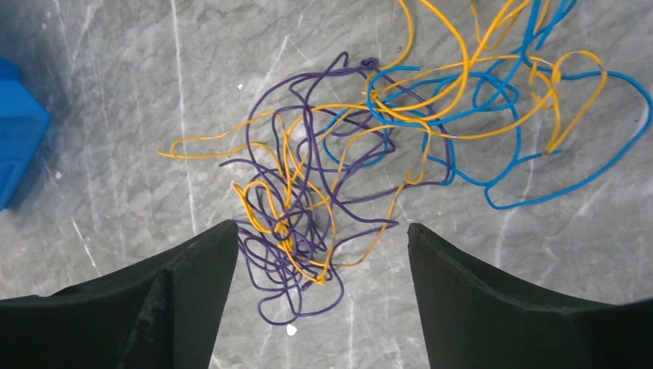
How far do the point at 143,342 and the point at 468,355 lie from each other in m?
0.07

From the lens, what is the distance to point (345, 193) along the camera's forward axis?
226 mm

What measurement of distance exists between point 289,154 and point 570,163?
0.16 meters

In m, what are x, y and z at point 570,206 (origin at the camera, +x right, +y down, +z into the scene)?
(0.134, 0.012, 0.185)

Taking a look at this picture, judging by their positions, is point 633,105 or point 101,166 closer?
point 633,105

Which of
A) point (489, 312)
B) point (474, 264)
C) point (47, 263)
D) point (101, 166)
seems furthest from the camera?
point (47, 263)

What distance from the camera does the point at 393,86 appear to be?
0.19 m

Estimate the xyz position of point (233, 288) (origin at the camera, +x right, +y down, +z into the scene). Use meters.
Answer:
(-0.073, 0.082, 0.274)

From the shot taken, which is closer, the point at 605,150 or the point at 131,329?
the point at 131,329

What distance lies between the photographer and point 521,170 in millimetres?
189

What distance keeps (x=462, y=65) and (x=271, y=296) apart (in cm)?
20.5

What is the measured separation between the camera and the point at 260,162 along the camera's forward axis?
240 millimetres

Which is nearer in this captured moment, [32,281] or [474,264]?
[474,264]

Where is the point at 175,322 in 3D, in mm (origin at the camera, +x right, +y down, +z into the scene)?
(-40, 36, 92)

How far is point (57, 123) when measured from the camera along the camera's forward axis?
0.29 meters

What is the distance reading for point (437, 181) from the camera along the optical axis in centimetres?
20.5

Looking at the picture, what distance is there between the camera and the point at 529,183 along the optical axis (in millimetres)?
189

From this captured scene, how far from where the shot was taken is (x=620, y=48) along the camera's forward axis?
163 mm

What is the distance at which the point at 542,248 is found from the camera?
195mm

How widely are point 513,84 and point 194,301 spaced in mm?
182

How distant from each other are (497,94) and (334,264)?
146 millimetres

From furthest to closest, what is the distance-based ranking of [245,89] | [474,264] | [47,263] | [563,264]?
1. [47,263]
2. [245,89]
3. [563,264]
4. [474,264]

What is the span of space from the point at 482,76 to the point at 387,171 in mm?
75
